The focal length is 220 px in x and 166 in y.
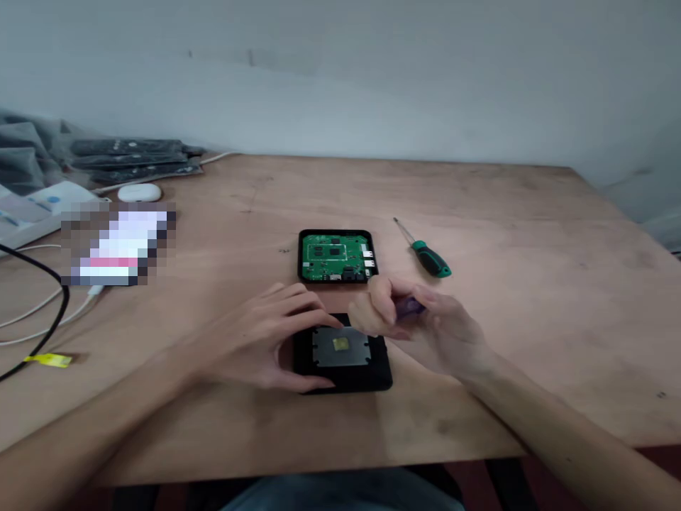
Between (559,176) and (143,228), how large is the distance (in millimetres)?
859

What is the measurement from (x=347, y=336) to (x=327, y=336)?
0.076ft

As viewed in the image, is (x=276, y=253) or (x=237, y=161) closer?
(x=276, y=253)

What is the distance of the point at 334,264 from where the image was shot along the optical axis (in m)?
0.32

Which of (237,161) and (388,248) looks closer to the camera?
(388,248)

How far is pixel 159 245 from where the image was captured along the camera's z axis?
33.7cm

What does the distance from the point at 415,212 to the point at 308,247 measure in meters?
0.22

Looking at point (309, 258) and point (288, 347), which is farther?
point (309, 258)

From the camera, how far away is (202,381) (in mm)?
189

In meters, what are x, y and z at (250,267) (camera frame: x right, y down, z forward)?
(-0.127, 0.023, 0.306)

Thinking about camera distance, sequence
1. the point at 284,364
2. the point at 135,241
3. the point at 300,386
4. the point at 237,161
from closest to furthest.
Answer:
the point at 300,386
the point at 284,364
the point at 135,241
the point at 237,161

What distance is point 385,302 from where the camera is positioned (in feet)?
0.59

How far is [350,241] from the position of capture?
0.34 m

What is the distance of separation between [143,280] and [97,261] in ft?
0.21

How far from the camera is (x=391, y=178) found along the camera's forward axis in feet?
1.51

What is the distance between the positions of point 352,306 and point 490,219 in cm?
37.1

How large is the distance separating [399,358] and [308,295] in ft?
0.48

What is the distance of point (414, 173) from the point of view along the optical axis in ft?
1.57

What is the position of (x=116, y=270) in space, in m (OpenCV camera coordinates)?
(-0.314, 0.028, 0.288)

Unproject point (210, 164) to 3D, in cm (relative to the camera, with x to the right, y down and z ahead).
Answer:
(-25.7, -23.7, 42.4)

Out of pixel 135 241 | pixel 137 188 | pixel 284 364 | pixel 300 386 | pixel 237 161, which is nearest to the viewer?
pixel 300 386

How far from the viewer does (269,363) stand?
20.3cm

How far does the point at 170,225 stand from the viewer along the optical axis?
1.125ft
